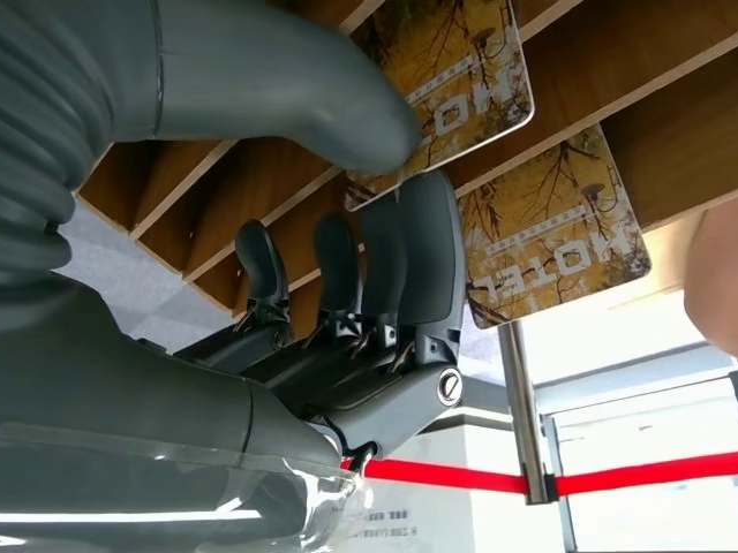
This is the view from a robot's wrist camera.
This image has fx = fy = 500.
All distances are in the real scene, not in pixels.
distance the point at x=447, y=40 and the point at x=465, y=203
2.2 in
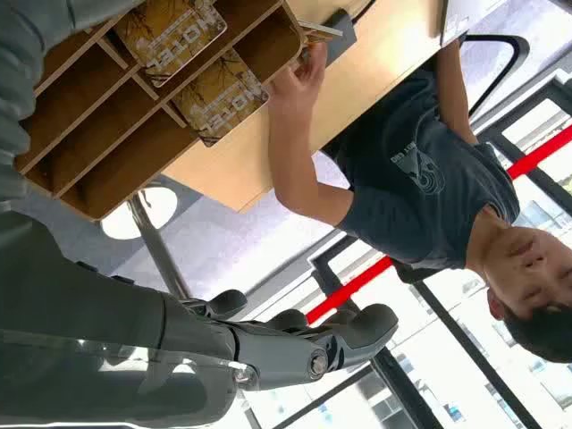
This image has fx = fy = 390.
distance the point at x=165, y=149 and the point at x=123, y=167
1.5 in
